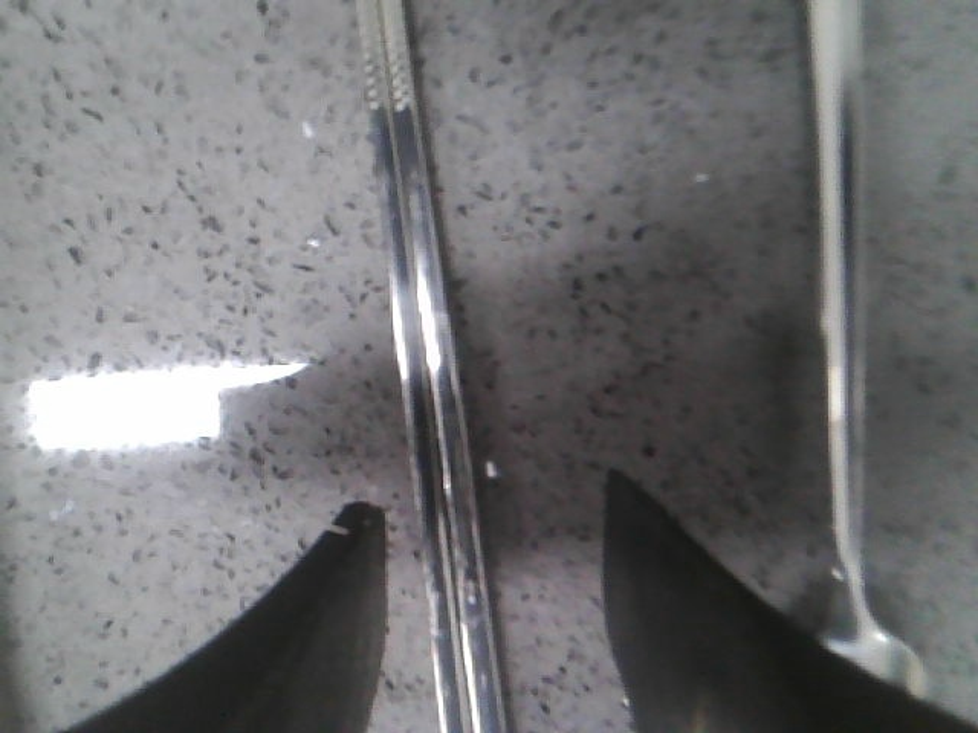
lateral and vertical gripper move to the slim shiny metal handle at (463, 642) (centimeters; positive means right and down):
-0.7, 3.6
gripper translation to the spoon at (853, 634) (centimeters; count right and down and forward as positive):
7.1, 3.7, 2.6
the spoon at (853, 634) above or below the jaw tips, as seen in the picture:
below
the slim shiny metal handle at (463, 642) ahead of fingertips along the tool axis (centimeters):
2.2
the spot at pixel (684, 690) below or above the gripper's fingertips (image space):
below
